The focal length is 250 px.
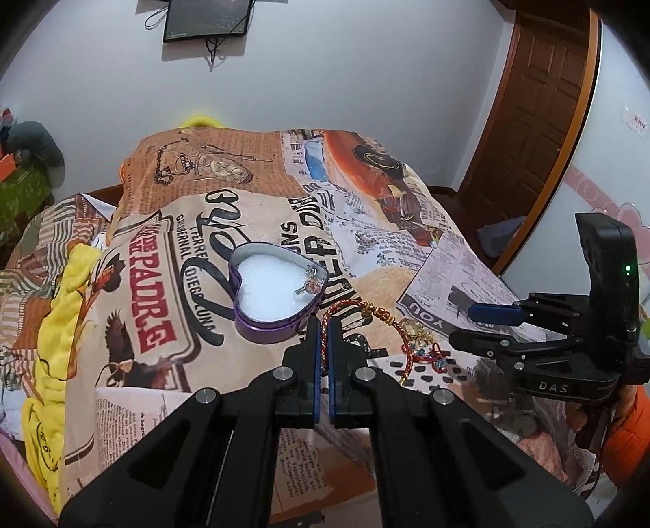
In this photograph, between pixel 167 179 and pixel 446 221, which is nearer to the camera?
pixel 167 179

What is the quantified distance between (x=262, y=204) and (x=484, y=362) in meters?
0.36

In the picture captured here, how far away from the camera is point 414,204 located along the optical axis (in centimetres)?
58.6

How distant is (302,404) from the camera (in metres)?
0.07

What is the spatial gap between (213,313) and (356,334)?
5.31 inches

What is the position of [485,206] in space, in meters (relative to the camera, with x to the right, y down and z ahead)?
(1.351, -0.467, 1.762)

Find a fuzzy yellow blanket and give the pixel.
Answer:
(53,325)

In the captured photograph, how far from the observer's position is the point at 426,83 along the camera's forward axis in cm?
127.8

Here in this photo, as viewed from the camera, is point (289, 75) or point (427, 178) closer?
point (289, 75)

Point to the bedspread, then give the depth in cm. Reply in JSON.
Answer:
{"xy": [171, 260], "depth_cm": 24.2}

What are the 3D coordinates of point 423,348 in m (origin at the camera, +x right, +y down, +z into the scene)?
(0.089, 0.079, 0.206)

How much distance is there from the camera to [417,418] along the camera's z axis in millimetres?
62

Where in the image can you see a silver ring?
(311, 280)

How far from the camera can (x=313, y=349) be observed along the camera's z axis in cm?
9.5

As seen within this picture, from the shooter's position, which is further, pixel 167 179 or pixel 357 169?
pixel 357 169

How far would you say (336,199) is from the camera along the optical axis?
1.438ft

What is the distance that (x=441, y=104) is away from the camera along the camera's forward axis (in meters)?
1.44

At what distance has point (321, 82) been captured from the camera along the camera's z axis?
111.9cm

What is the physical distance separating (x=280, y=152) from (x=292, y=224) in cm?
42.2

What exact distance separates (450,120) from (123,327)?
2169 millimetres
